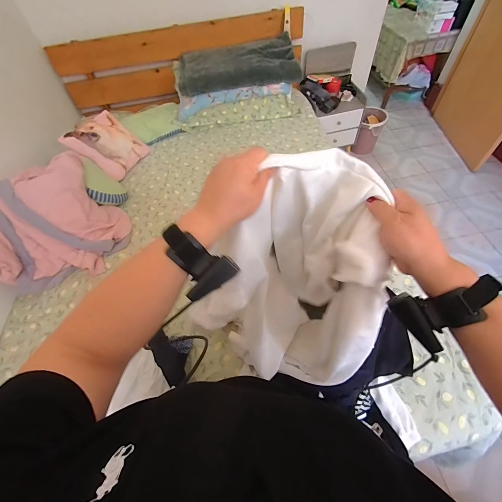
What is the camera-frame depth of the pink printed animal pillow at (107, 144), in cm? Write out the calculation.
Opposite edges: (82, 122), (144, 157)
Physical size across the line of sight ≈ 35.5 cm
Apparent size = √((144 − 82)² + (157 − 122)²) = 71 px
Focal length ≈ 260 px
Distance from the camera = focal length × physical size ÷ apparent size = 260 × 35.5 ÷ 71 = 130.0 cm
